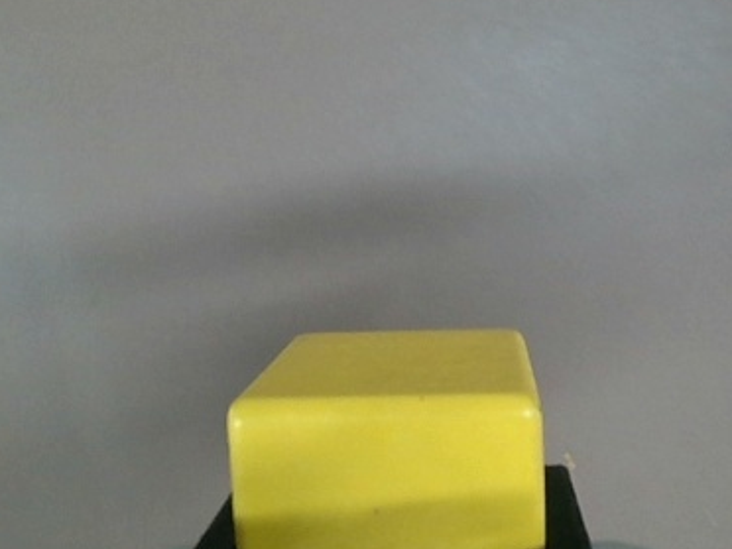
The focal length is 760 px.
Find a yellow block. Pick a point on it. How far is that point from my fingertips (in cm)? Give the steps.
Where the fingertips would meet: pixel (405, 502), depth ≈ 16.4 cm
Yellow block: pixel (386, 449), depth ≈ 12.0 cm
Forward = object depth - fingertip depth = 12.0 - 16.4 = -4.4 cm
Right of the fingertips ≈ 0.0 cm
Down from the fingertips ≈ -2.4 cm
Distance = √(forward² + right² + down²) = √((-4.4)² + 0.0² + (-2.4)²) = 5.0 cm
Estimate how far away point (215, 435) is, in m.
0.397
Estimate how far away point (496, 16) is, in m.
0.373
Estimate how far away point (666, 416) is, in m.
0.394
